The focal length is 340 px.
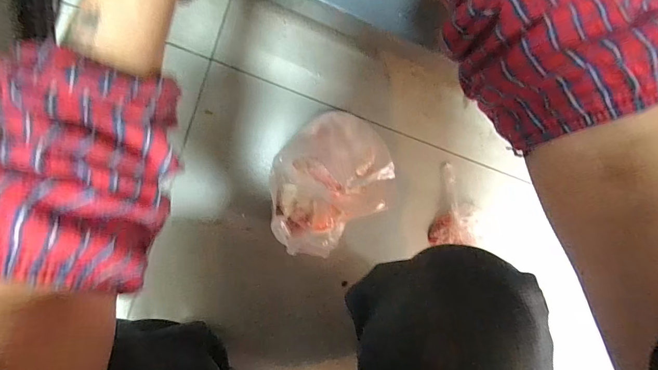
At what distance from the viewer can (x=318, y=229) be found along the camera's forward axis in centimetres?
50.9

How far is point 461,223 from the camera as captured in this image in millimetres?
586

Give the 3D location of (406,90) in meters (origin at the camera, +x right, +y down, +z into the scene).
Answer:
(0.132, -0.160, 0.575)

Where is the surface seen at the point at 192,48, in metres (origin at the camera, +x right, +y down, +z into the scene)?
(-0.211, -0.212, 0.525)

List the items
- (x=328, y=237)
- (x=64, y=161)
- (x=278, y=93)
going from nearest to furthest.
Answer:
(x=64, y=161) < (x=328, y=237) < (x=278, y=93)

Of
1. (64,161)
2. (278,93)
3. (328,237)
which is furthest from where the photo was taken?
(278,93)

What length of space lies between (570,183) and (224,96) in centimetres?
48.8

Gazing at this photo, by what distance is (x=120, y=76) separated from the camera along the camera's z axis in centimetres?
17.8

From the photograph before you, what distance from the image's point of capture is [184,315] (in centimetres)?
58.8

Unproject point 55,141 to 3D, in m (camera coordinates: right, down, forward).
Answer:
(-0.130, -0.021, 0.162)

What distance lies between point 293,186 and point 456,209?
0.290 m

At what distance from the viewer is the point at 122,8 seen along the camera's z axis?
18.7cm

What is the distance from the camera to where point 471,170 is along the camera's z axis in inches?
23.90

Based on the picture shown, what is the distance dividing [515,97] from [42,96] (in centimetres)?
25.8

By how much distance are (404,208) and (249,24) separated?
40.3 centimetres

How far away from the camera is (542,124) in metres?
0.204

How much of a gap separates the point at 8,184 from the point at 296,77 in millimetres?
454

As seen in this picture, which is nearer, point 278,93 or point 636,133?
point 636,133

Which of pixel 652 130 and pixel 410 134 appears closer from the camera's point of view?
pixel 652 130

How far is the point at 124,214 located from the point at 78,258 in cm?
3.0

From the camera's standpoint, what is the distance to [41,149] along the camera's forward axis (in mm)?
157

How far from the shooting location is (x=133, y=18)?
0.191 m

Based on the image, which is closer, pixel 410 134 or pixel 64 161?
pixel 64 161
